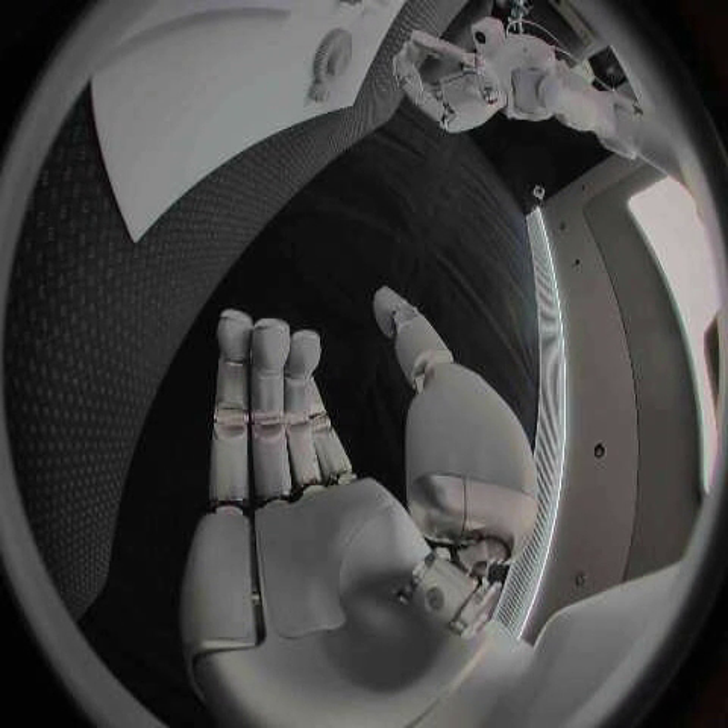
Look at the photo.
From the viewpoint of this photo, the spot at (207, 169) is 114 mm away.
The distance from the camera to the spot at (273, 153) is 187 mm.
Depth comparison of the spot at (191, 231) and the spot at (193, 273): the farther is the spot at (193, 273).
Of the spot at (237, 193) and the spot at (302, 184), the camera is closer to the spot at (237, 193).
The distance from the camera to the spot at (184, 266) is 156 mm.
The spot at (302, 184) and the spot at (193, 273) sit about 258 mm from each other.
